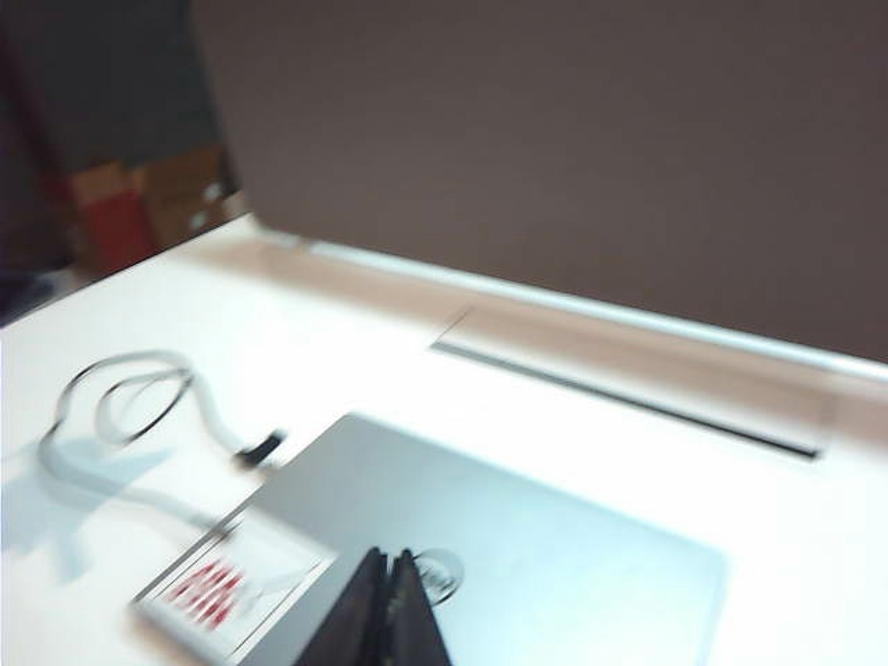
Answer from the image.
The arm's lateral step to align the jaws with the laptop lid at (555, 555) is 0.073 metres to the right.
In the gripper's forward direction, the gap from the tips to the laptop lid at (555, 555) measures 0.219 metres.
